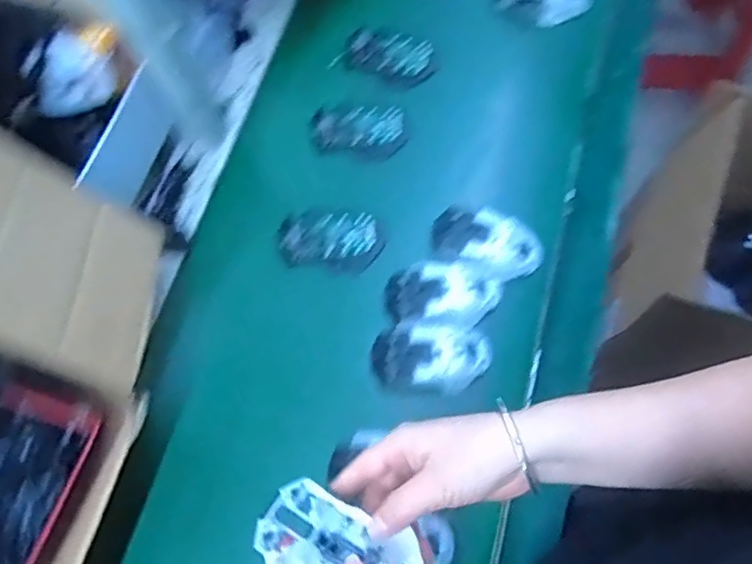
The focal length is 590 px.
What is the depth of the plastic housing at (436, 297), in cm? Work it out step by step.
Edge pixels: (384, 289), (501, 297)
Physical size ≈ 12.2 cm
Apparent size = sqrt((501 - 384)^2 + (297 - 289)^2) = 117 px
Distance from the camera = focal length * physical size / apparent size = 590 * 12.2 / 117 = 61.5 cm
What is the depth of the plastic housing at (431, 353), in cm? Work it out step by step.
Edge pixels: (370, 355), (492, 360)
Physical size ≈ 12.4 cm
Apparent size = sqrt((492 - 370)^2 + (360 - 355)^2) = 122 px
Distance from the camera = focal length * physical size / apparent size = 590 * 12.4 / 122 = 60.0 cm
